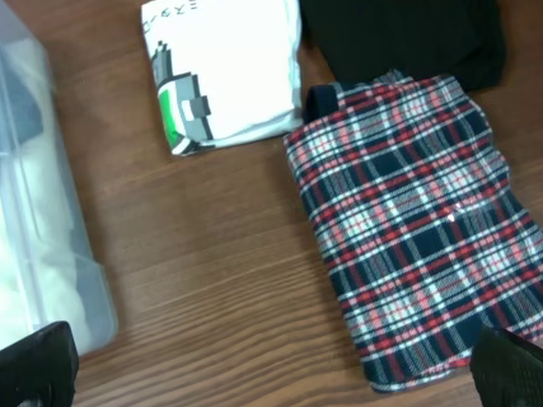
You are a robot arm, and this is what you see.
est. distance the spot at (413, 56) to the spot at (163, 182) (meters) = 0.27
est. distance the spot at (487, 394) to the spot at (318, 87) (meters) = 0.31
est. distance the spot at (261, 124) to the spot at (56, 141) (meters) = 0.21
